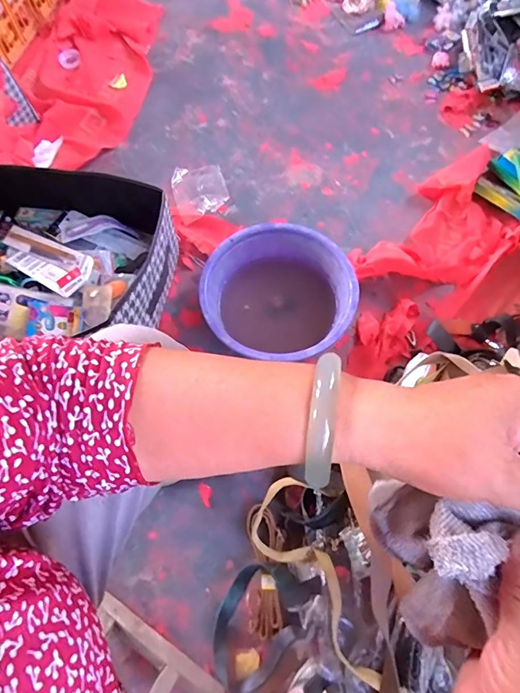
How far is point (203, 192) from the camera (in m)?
1.00
